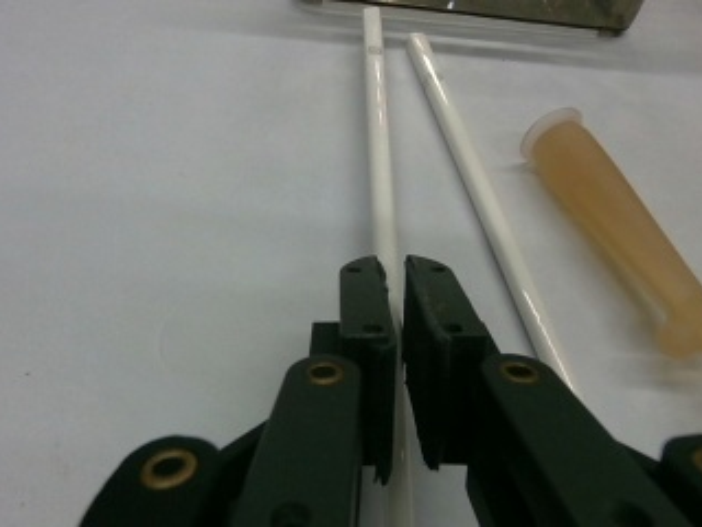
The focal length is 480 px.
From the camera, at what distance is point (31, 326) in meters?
0.117

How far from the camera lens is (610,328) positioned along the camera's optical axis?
0.414ft

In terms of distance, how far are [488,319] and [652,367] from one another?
43 millimetres

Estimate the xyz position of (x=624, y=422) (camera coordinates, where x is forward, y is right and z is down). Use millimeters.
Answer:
(112, 65, 38)

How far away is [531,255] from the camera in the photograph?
139 mm

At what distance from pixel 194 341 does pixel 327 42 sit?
139 mm

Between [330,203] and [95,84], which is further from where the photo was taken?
[95,84]

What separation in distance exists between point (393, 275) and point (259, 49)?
122 mm

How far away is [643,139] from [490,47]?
72mm

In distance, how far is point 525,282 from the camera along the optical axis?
131mm

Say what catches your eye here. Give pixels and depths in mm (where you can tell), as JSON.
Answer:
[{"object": "amber-handled clear spoon", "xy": [632, 240]}, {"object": "rod", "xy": [378, 165], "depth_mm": 154}]

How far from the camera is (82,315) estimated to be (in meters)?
0.120

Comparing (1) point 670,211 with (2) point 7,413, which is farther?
(1) point 670,211

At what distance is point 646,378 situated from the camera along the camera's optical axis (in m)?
0.118

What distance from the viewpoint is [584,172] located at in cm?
14.2

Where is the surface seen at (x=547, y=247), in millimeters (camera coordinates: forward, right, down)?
(141, 58, -5)

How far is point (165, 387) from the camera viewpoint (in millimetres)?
110

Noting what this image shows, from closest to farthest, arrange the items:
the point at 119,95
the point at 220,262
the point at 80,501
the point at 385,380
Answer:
1. the point at 385,380
2. the point at 80,501
3. the point at 220,262
4. the point at 119,95
